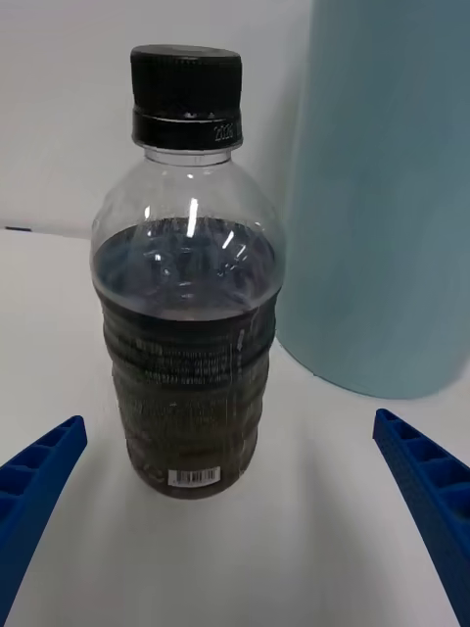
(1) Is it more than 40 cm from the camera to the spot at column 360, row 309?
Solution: No.
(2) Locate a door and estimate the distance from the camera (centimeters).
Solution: No door in view.
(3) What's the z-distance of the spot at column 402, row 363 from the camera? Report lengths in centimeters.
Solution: 22.8
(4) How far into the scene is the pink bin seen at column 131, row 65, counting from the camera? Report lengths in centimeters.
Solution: Not visible.
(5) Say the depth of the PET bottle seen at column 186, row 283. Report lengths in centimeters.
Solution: 11.4
